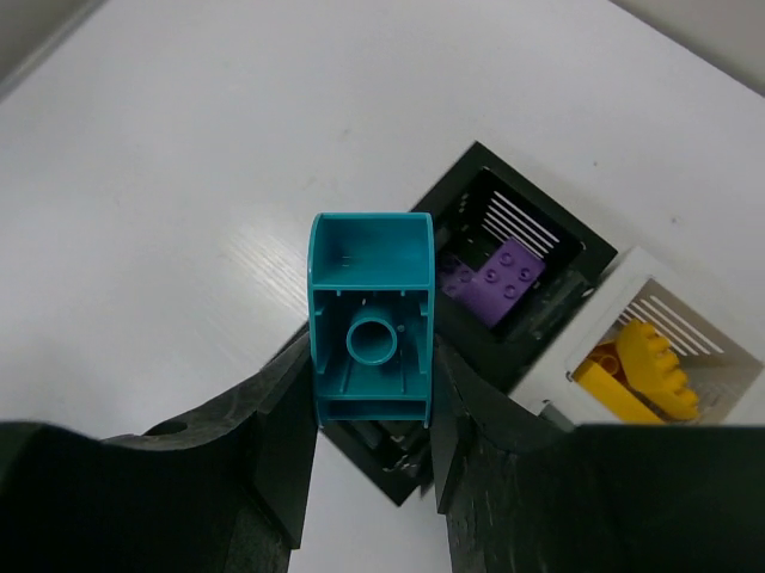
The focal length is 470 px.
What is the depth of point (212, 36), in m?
0.467
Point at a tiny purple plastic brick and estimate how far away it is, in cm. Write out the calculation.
Location: (510, 271)
Endpoints: (483, 266), (519, 300)
Size in pixels = √((519 − 483)² + (300 − 266)²) = 50 px
True size ≈ 3.2 cm
Distance = focal length × true size / size in pixels = 470 × 3.2 / 50 = 30.1 cm
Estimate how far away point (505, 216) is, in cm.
32.0
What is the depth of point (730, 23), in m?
0.388
